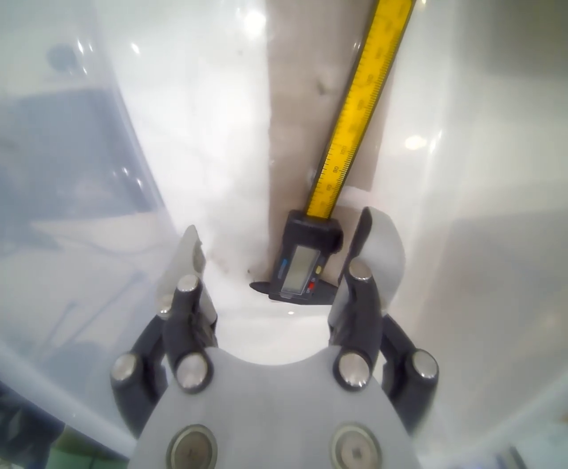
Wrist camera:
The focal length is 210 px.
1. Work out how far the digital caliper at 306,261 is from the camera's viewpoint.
It's 12.6cm away.
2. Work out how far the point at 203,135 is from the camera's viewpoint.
It's 11.2cm away.
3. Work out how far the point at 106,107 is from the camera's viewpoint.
It's 10.6cm away.
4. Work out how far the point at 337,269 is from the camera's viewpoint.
It's 15.3cm away.
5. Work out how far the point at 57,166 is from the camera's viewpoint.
It's 12.7cm away.
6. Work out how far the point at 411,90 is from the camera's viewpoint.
It's 9.5cm away.
